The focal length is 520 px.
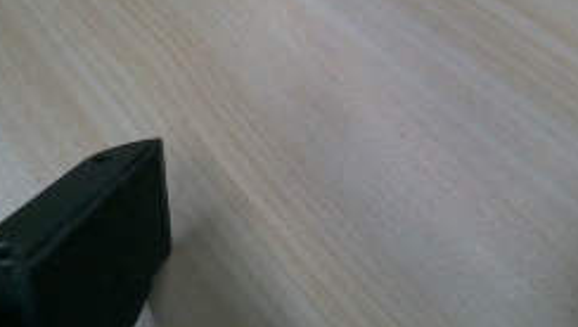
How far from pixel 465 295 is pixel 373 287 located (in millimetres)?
17

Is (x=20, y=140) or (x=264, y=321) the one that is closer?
(x=264, y=321)

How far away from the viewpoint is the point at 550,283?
9.2 cm

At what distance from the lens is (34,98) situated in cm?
12.1

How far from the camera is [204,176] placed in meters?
0.108

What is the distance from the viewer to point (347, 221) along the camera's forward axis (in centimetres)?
10.1

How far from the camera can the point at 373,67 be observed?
0.114 metres

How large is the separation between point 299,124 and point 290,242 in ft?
0.084

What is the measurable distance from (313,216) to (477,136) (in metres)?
0.038

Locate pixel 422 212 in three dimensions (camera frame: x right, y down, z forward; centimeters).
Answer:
(2.6, 0.9, 10.0)

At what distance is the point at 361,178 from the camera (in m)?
0.104

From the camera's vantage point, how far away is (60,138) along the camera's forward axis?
0.380 ft

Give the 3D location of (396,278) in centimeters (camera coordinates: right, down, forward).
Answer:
(2.0, 2.1, 9.6)

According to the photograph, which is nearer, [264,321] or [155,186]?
[155,186]

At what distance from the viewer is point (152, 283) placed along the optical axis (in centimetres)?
10.1

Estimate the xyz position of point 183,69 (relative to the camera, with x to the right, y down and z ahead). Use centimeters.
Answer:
(-2.4, -2.2, 11.9)

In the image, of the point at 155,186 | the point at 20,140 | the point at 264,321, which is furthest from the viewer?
the point at 20,140

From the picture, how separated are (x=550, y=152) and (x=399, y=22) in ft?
0.149

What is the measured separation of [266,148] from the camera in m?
0.109

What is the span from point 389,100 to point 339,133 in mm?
13

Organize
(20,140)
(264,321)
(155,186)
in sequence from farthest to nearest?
(20,140), (264,321), (155,186)

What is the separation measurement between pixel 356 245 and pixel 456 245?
0.019m
